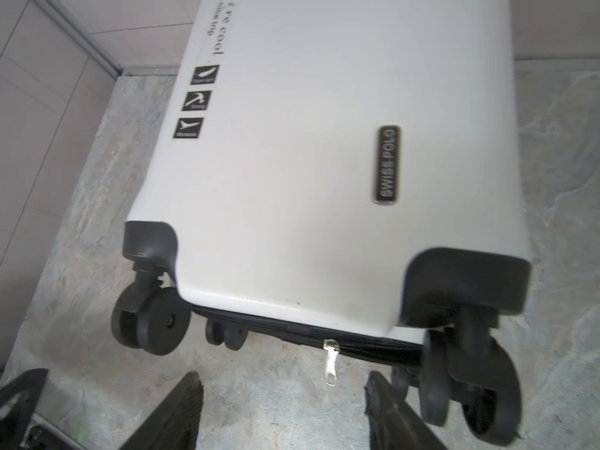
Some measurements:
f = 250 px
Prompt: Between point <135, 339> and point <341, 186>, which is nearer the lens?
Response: Point <341, 186>.

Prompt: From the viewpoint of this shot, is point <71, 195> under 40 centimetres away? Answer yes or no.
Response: No.

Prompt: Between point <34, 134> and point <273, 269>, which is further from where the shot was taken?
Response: Point <34, 134>.

